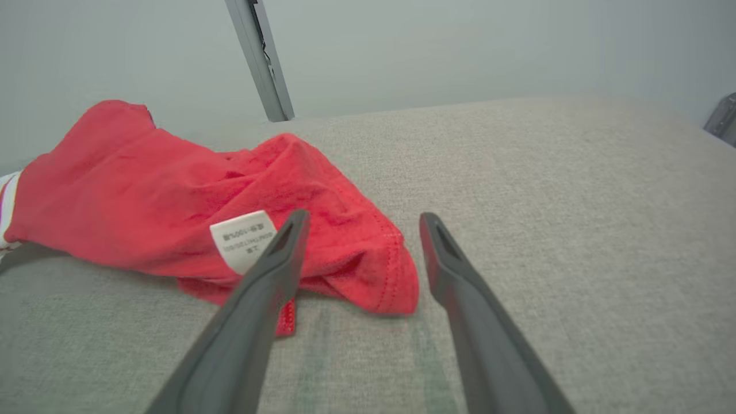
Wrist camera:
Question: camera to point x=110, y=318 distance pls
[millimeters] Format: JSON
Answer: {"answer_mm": 158}

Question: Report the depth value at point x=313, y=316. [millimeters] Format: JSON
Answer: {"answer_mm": 147}

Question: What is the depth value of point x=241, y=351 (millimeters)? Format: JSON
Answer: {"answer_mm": 60}

